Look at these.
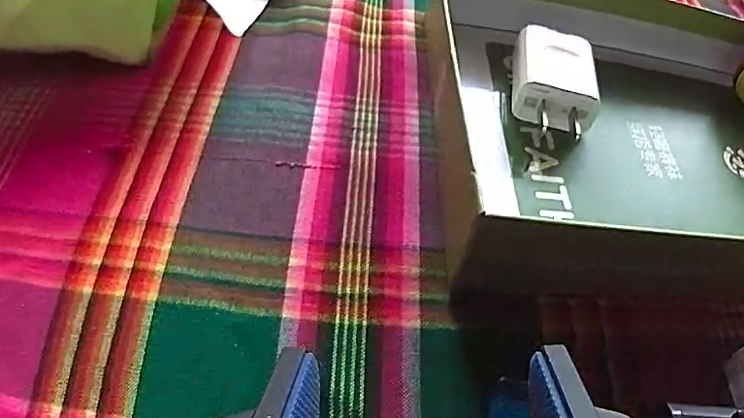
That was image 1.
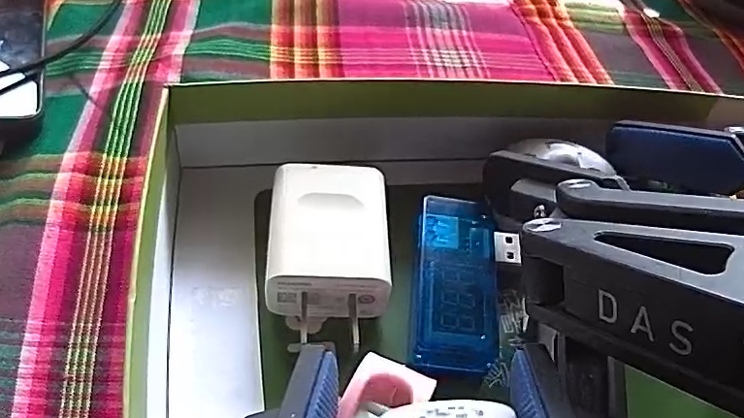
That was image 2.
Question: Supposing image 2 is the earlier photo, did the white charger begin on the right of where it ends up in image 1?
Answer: no

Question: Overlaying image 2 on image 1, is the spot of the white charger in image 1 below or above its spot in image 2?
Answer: above

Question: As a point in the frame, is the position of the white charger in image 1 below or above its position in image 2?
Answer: above

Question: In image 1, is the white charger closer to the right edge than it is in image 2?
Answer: yes

